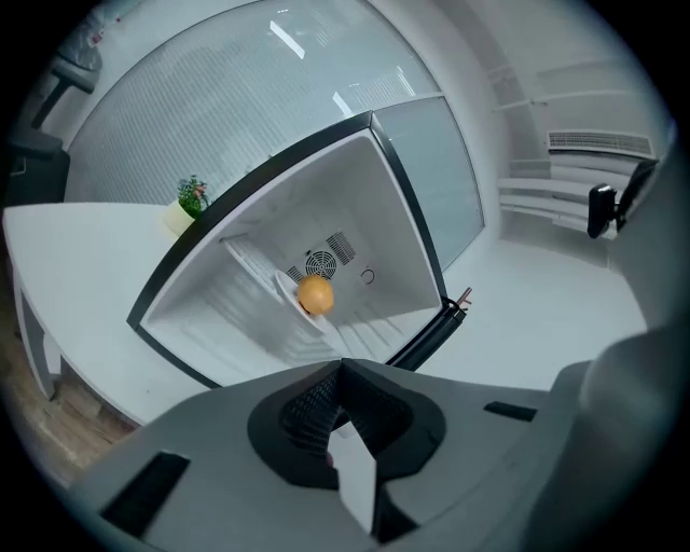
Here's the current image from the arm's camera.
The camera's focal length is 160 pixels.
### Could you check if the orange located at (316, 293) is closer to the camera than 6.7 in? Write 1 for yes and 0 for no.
0

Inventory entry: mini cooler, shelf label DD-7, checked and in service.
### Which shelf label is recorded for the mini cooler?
DD-7

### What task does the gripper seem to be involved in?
It seems to be picking up or placing a fruit in a small open fridge.

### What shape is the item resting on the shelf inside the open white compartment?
It is round, like a ball.

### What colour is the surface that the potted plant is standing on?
White

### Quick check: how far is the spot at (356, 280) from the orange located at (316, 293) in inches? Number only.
8.4

